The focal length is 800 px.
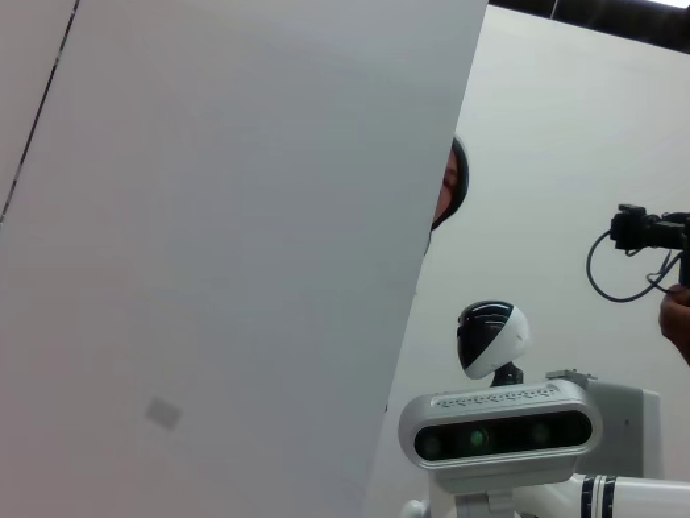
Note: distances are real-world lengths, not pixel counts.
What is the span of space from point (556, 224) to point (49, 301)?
2582 millimetres

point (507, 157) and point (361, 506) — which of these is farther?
point (507, 157)

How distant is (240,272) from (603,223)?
260.5cm

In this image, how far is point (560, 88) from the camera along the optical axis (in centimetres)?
327.5

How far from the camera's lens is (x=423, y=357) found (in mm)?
2802

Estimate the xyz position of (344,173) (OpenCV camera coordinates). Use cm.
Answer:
(-0.1, -8.6, 80.9)

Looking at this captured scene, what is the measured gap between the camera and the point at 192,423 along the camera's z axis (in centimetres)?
75.2

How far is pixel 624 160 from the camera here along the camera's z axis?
3233mm

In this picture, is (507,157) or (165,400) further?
(507,157)

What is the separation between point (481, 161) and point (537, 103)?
0.366 meters

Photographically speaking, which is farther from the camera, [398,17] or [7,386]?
[398,17]

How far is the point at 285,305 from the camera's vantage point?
780 millimetres

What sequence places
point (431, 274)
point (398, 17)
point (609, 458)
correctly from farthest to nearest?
point (431, 274) > point (609, 458) > point (398, 17)

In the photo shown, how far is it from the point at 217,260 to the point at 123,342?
117 millimetres

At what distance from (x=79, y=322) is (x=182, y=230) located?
0.129m

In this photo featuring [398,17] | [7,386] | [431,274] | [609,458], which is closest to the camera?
[7,386]

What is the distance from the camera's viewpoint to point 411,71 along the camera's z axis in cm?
83.5

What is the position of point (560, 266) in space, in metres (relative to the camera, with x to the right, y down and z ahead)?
(0.819, 0.030, 3.048)

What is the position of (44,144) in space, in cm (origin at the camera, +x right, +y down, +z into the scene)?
(-29.1, -11.1, 79.0)

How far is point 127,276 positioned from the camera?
773mm

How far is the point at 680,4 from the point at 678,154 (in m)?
2.025

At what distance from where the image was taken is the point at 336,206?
0.802 metres

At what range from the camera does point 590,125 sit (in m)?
3.249
